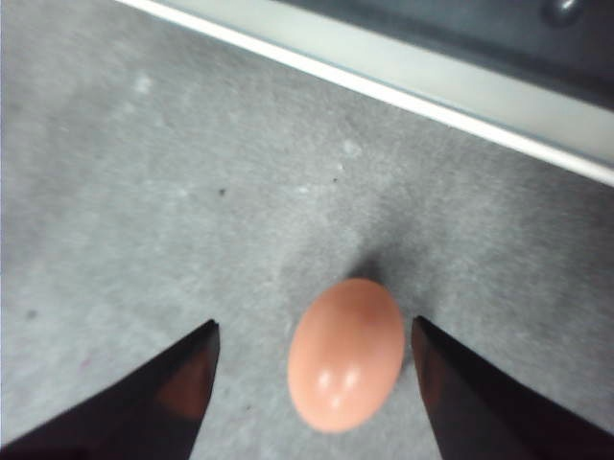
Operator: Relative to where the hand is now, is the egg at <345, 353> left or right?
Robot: right
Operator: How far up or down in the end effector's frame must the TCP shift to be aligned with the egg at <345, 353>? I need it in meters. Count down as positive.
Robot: 0.025
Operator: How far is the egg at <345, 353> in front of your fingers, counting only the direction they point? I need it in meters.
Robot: 0.024
